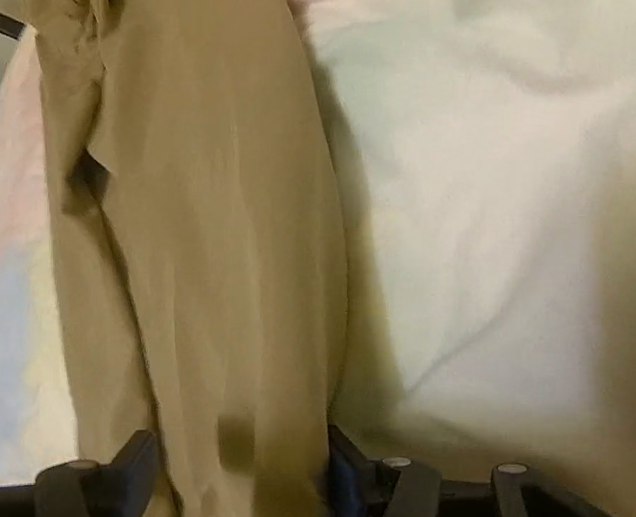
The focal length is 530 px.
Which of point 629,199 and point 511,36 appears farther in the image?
point 511,36

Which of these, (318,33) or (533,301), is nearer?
(533,301)

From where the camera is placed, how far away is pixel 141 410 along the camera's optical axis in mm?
190

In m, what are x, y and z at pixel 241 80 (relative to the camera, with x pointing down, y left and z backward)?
(-0.067, 0.027, -0.189)

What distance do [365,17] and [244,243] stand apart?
0.313 ft

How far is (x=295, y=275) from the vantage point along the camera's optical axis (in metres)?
0.152

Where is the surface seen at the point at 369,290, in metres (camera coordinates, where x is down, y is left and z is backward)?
(0.009, -0.016, -0.162)

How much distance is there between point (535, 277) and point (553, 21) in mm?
71

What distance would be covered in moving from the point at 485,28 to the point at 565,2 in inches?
1.06

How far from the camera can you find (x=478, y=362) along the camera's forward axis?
0.135 m

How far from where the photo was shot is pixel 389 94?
16.7 cm

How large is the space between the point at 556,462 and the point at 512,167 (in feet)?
0.249

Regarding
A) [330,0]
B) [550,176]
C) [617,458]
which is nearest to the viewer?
[617,458]

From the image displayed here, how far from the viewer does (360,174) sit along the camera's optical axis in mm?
172

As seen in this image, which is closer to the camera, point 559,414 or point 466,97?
point 559,414

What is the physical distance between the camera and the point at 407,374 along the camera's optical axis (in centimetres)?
15.0

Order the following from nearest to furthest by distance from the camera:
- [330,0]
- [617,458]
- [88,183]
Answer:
[617,458], [330,0], [88,183]

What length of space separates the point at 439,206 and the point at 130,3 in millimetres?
255

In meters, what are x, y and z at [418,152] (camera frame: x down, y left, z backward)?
(-0.032, -0.031, -0.157)

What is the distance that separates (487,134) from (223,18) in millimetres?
131

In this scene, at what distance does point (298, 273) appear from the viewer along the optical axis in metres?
0.152

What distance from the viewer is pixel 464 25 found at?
148 mm

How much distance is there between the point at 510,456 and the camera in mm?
125
